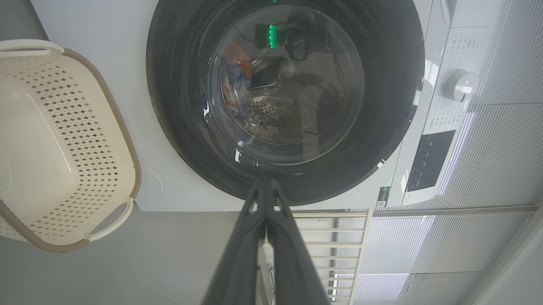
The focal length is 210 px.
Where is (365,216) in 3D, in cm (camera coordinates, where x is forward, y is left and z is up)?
(140.7, -65.2, -47.4)

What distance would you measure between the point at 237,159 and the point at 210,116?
0.353ft

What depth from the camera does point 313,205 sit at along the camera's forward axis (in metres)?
0.509

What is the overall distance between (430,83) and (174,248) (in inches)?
35.28

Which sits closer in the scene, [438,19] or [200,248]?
[438,19]

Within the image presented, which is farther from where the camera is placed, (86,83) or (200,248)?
(200,248)

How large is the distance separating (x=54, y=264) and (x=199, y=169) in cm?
32.5

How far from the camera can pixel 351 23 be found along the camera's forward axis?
1.045 ft

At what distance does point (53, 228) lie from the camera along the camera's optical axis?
0.322 metres

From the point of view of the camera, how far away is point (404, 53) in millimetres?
311

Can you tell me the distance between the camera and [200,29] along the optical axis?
1.061ft

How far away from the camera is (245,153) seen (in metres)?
0.463

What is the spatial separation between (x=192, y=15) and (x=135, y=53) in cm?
14.3

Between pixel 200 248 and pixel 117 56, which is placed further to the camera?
pixel 200 248

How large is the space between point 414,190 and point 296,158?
289 millimetres

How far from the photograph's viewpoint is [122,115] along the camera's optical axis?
431 mm

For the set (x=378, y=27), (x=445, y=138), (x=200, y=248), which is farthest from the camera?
(x=200, y=248)

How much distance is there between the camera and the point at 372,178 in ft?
1.491

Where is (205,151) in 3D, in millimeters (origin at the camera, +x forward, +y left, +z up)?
(419, 135, -9)

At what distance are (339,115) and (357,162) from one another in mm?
99

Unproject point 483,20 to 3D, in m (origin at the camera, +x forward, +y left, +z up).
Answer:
(0.305, -0.341, 0.205)

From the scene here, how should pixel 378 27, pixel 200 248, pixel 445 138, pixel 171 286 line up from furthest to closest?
pixel 200 248
pixel 171 286
pixel 445 138
pixel 378 27

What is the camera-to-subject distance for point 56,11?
34.2 centimetres
